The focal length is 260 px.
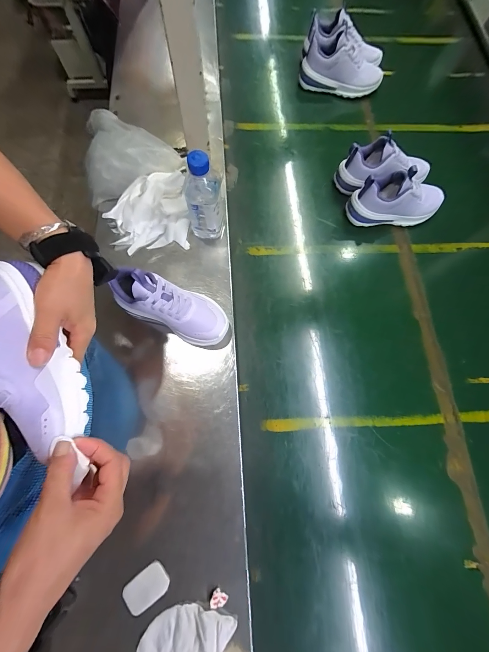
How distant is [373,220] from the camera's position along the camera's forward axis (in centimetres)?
56.8

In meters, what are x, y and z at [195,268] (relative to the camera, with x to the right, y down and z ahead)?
(-0.097, -0.114, 0.519)

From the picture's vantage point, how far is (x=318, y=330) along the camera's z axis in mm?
509

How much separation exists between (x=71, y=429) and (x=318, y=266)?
1.633 ft

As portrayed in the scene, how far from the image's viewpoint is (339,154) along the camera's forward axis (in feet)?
2.043

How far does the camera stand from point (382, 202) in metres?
0.530

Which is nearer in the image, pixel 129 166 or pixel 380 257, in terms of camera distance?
pixel 129 166

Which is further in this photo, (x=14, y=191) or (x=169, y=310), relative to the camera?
(x=169, y=310)

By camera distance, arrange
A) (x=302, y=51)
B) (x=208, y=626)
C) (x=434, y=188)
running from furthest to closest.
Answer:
(x=302, y=51) → (x=434, y=188) → (x=208, y=626)

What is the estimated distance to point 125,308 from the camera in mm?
453

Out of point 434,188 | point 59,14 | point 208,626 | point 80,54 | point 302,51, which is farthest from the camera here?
point 80,54

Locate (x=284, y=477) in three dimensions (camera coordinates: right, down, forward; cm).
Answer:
(6.8, 25.7, 44.7)

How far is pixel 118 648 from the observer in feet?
1.160

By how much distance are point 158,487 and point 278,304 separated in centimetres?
37.9

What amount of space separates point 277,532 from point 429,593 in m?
0.236

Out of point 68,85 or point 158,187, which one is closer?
point 158,187

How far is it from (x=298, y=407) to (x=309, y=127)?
676 mm

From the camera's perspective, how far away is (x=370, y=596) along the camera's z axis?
393 mm

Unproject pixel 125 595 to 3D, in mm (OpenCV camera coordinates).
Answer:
(-165, 373, 366)

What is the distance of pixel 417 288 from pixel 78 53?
1940mm

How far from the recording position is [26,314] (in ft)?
0.830

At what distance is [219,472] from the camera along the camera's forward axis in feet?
1.344

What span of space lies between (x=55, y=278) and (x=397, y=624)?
63.9cm
